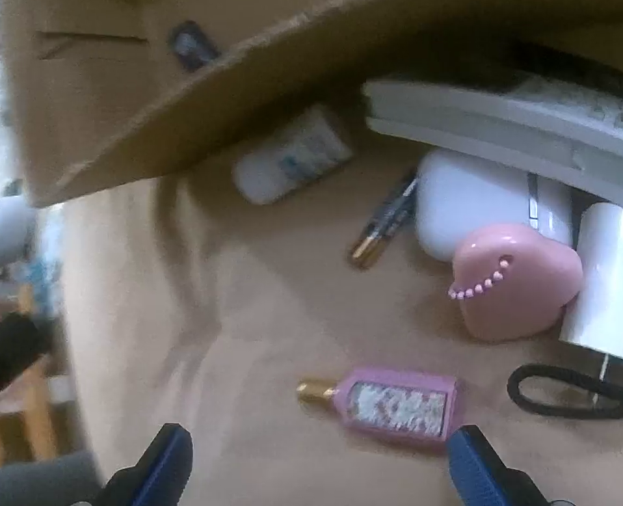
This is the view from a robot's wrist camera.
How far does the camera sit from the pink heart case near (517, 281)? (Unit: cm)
9.1 cm
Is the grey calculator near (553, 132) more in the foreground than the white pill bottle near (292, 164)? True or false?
True
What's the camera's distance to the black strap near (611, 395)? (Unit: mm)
93 mm
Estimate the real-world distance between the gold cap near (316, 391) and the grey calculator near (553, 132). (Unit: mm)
127 mm
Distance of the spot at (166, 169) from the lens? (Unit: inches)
7.7 in
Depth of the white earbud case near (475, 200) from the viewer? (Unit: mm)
121 mm
